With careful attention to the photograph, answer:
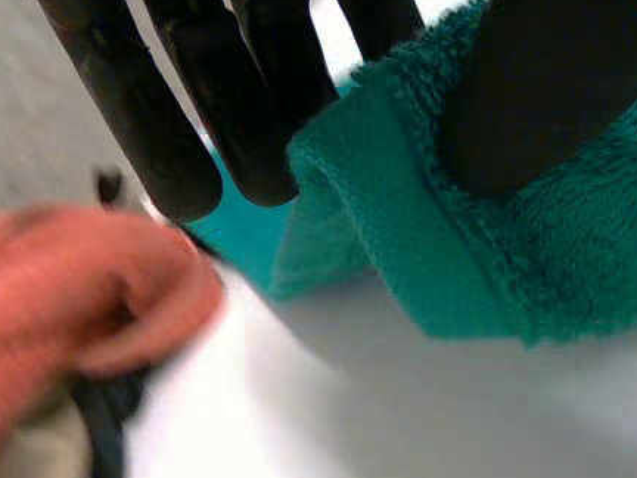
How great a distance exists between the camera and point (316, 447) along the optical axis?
0.193 m

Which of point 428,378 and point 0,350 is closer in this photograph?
point 428,378

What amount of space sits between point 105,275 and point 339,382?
0.395 ft

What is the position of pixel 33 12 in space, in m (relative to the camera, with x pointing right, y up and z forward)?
(-0.265, 0.211, 0.534)

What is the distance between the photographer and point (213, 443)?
23.0 centimetres

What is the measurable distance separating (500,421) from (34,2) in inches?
22.04

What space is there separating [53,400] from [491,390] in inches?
7.80

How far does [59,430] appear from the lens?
0.249 m

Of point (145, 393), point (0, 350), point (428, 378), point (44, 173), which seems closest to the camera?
point (428, 378)

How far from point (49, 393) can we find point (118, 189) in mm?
169

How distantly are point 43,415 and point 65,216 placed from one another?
4.56 inches

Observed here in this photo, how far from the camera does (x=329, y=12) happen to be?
581mm

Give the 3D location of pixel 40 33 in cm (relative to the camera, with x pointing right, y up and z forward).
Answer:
(-26.0, 19.3, 53.9)

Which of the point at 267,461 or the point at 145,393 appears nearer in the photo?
the point at 267,461

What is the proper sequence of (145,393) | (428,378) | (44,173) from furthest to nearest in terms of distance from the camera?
(44,173), (145,393), (428,378)

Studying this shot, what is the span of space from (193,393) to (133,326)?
43mm

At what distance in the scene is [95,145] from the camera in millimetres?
574

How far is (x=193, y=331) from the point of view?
282mm

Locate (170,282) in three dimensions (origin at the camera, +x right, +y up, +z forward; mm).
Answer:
(-69, -20, 276)

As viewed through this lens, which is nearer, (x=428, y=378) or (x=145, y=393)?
(x=428, y=378)

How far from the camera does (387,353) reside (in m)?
0.197

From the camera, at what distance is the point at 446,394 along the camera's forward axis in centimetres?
17.1

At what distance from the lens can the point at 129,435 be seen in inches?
10.73
